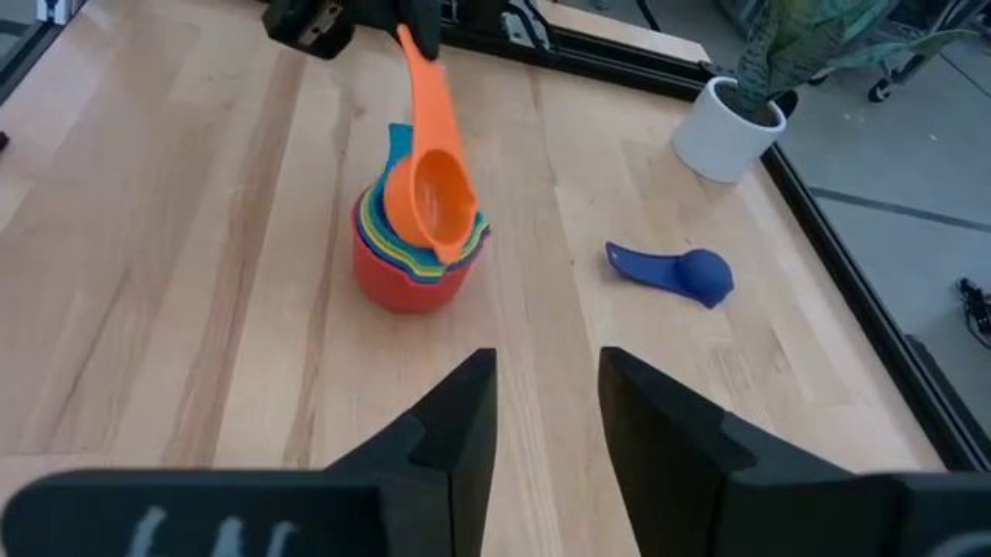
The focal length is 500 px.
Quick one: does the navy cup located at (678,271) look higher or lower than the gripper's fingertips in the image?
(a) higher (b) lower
a
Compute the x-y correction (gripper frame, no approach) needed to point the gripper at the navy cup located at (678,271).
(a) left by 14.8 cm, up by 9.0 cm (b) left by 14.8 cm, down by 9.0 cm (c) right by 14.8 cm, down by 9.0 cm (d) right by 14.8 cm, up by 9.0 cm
c
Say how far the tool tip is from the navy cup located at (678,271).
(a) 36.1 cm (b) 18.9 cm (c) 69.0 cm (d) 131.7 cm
a
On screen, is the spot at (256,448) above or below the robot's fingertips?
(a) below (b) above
a
